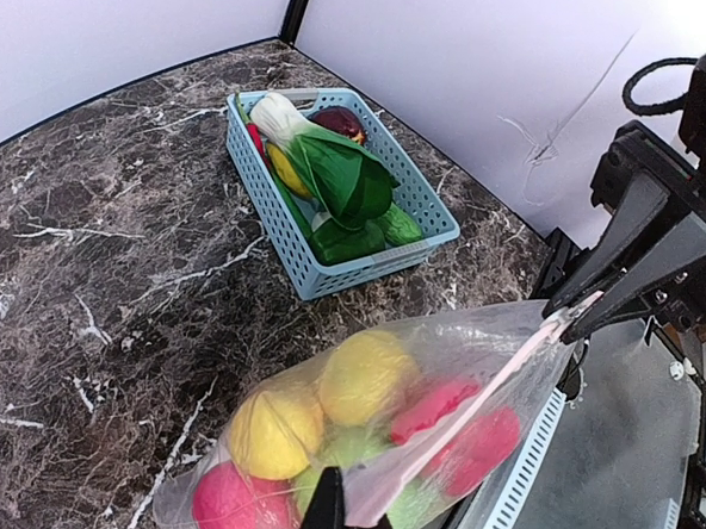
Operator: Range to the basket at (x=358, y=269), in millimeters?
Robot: It's about 414 mm away.
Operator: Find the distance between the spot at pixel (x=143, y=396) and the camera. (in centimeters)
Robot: Close to 34.2 cm.
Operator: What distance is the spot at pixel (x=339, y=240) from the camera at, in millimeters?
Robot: That's 433 mm.
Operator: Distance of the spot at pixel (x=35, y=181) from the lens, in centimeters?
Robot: I'd estimate 41.0 cm.
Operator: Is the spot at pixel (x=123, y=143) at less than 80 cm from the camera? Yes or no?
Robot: yes
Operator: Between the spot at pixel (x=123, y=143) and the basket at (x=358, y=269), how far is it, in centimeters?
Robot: Just about 37.8 cm.
